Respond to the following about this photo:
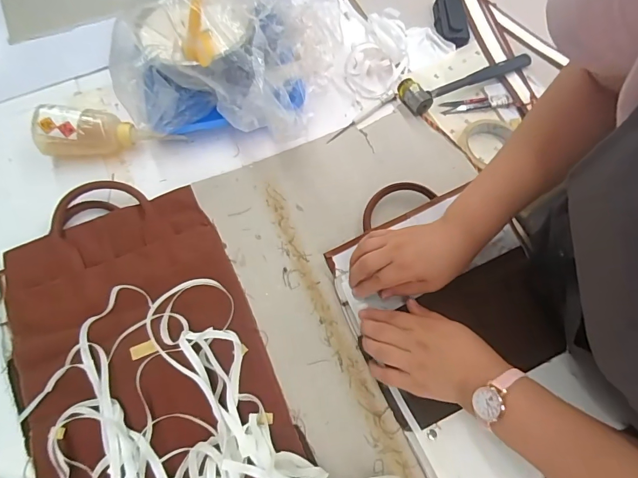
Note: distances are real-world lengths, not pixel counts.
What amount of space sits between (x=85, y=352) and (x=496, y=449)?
444 mm

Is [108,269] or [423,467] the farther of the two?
[108,269]

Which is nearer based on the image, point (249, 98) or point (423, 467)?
point (423, 467)

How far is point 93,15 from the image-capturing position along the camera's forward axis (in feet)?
2.31

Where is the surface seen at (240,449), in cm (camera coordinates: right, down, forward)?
(-7.5, 20.0, 37.4)

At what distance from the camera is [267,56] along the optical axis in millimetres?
474

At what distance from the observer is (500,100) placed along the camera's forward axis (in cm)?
60.7

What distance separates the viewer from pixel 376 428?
0.41m

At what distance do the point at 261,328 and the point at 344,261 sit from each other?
126 mm

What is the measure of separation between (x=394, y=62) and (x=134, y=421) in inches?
22.99

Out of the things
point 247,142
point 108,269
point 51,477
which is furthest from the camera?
point 247,142

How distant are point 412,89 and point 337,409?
0.44 m

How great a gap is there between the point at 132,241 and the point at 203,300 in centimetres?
11.9

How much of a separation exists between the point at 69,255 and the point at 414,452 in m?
0.45

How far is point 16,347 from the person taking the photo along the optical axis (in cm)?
43.6

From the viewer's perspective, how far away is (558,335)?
0.44m

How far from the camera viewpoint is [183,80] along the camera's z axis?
1.724ft

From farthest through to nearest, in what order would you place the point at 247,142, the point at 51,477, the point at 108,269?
the point at 247,142 → the point at 108,269 → the point at 51,477

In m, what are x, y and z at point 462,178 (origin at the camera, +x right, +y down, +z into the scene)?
(0.188, -0.080, 0.514)

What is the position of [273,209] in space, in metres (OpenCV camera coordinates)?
(-0.060, -0.040, 0.521)

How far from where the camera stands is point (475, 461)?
0.40 m

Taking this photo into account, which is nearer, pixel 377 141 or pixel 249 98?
pixel 249 98

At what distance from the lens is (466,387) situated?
1.216 ft
